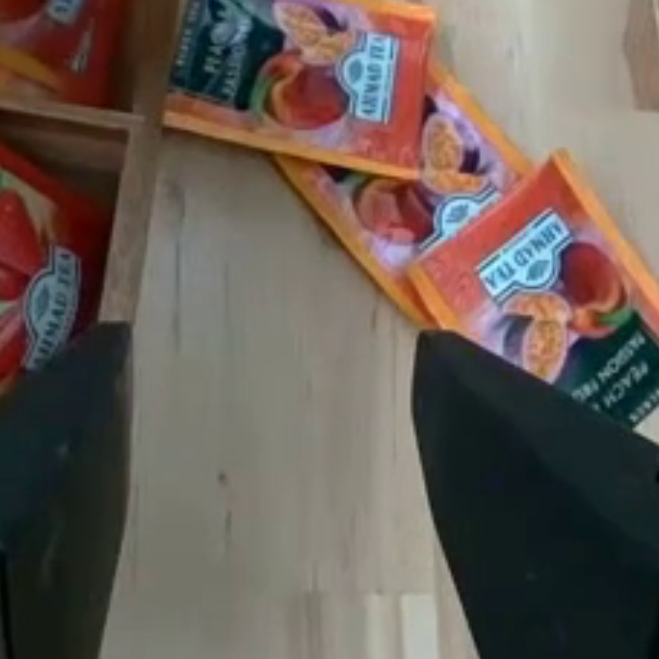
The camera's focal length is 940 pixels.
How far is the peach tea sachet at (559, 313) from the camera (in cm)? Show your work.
Actual size ≈ 7.5 cm
Edges: (483, 212), (639, 420)
Apparent size = sqrt((639 - 483)^2 + (420 - 212)^2) = 260 px
Distance from the camera = focal length * actual size / apparent size = 940 * 7.5 / 260 = 27.1 cm
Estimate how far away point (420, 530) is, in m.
0.251
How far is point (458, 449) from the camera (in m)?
0.092
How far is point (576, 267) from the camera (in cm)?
27.1
